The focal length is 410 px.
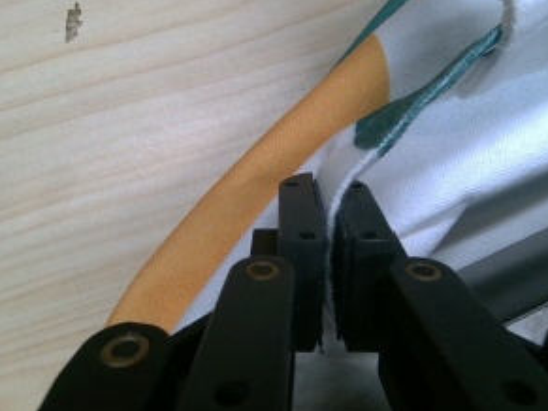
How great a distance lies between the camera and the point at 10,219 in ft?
0.490

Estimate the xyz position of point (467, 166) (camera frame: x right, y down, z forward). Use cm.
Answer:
(5.9, -1.2, 12.1)

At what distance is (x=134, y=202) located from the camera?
0.490ft

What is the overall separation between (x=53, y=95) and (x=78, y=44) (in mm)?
22

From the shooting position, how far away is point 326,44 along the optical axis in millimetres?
156

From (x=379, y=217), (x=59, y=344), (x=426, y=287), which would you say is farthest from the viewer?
(x=59, y=344)

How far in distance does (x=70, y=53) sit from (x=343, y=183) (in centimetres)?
12.1

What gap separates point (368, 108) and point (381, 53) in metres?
0.016

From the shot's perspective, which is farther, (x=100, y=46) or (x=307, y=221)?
(x=100, y=46)

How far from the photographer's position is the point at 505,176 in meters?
0.122

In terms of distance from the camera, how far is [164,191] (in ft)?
0.491

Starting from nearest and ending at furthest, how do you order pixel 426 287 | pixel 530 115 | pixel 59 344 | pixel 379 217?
pixel 426 287
pixel 379 217
pixel 530 115
pixel 59 344

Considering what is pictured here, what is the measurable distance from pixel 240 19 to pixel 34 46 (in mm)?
78

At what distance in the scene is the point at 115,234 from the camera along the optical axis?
148 mm

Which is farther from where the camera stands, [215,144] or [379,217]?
[215,144]

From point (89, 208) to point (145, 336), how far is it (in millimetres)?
98

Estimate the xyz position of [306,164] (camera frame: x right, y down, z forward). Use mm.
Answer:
(10, -12, 125)

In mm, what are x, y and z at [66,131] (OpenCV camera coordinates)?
(-76, -27, 153)

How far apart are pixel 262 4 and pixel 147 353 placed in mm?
141

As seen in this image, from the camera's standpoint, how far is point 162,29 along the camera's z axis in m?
0.158

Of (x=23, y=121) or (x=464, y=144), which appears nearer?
(x=464, y=144)

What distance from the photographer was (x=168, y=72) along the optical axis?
0.511ft

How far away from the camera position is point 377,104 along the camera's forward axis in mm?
120
